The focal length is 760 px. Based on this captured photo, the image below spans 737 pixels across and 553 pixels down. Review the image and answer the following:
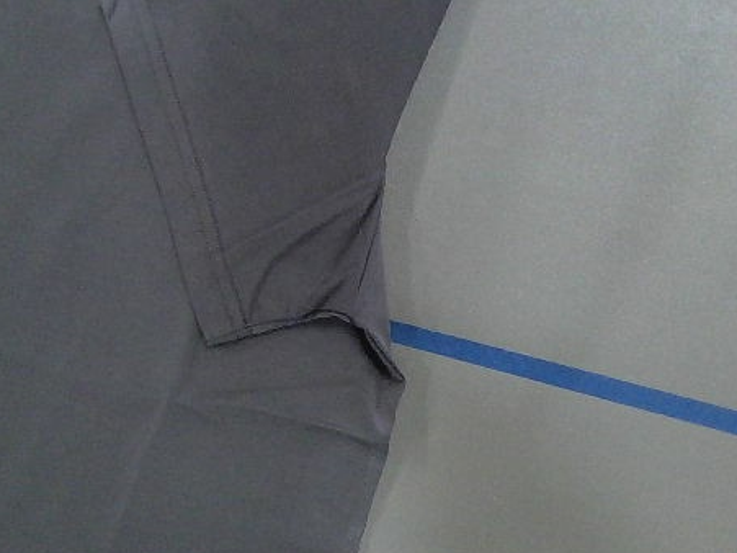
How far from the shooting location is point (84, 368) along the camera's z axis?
1.188 feet

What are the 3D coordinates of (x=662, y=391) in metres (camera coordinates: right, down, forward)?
(0.125, 0.049, 0.324)

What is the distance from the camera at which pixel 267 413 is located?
1.147 ft

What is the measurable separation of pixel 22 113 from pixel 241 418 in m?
0.18

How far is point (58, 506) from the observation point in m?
0.36

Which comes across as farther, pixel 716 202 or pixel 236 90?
pixel 236 90

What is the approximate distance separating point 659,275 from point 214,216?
0.20 m

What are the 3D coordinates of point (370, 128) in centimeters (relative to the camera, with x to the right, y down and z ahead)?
(0.1, -6.7, 34.1)

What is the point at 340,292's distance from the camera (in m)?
0.34

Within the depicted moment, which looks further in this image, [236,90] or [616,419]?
[236,90]

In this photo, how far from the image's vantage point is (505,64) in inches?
13.13

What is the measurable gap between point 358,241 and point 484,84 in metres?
0.09

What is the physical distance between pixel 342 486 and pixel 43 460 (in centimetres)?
14.9

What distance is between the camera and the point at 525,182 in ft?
1.09

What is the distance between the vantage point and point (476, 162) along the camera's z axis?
335mm

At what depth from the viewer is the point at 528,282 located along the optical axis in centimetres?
33.2

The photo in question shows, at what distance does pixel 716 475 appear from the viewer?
32.1cm

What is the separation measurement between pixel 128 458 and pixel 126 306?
2.87 inches

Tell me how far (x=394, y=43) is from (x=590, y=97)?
0.09 metres

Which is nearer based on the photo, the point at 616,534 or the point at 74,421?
the point at 616,534

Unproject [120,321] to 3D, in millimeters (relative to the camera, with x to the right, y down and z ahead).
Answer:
(-119, 22, 359)
